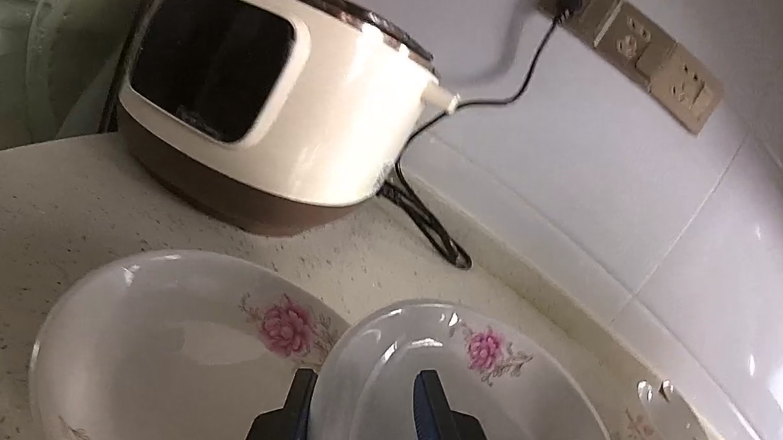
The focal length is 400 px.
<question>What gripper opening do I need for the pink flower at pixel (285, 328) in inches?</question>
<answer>Just about 1.0 inches.</answer>
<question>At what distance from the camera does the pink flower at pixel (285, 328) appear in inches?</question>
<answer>7.6 inches from the camera.</answer>
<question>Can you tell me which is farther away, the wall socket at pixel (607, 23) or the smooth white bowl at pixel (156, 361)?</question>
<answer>Probably the wall socket.</answer>
